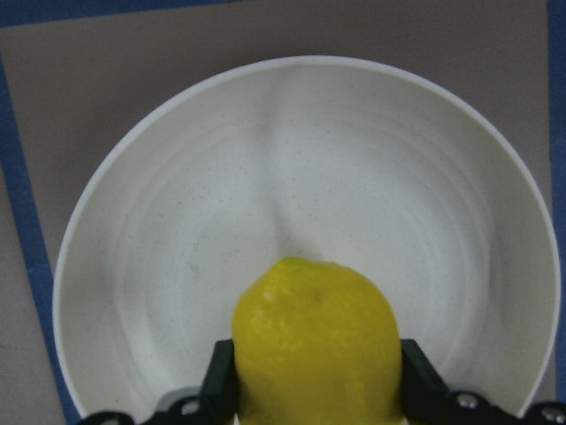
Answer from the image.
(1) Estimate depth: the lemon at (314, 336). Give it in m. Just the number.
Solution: 0.128
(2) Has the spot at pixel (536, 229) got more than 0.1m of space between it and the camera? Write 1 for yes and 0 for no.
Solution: 1
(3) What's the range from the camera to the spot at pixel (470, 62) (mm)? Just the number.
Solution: 172
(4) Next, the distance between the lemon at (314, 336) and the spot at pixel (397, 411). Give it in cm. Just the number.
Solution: 3.9
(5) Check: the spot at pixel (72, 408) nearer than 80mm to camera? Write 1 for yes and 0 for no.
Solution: 0
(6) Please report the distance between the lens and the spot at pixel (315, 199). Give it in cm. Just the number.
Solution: 17.4
